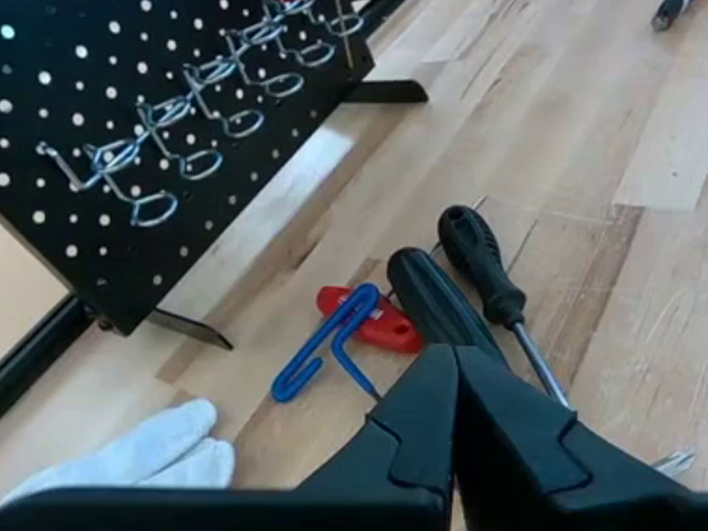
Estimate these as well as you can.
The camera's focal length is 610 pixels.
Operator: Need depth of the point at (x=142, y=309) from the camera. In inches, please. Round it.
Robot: I'd estimate 15 inches.
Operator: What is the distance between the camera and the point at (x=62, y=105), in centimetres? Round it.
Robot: I'd estimate 34 centimetres.
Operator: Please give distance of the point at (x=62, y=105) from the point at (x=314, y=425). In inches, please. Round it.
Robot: Estimated: 9 inches.
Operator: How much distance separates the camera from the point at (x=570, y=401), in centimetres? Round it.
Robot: About 26 centimetres from the camera.
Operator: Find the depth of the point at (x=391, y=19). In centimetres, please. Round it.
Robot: Maybe 68 centimetres.
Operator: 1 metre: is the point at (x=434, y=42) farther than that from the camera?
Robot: nope
